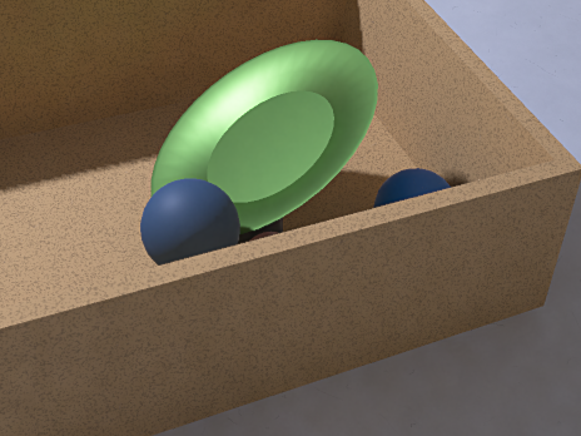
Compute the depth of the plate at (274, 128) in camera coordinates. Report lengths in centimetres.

approx. 74.0 centimeters

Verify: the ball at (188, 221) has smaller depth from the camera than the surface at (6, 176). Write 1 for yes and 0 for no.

1

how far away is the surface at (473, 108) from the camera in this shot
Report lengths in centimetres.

approx. 73.7 centimeters

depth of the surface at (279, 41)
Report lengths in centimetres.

approx. 87.9 centimeters

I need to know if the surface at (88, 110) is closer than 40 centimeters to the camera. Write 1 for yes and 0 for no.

0

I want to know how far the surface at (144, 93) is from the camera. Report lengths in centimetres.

approx. 85.8 centimeters

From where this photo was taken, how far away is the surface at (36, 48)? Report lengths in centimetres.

approx. 79.4 centimeters

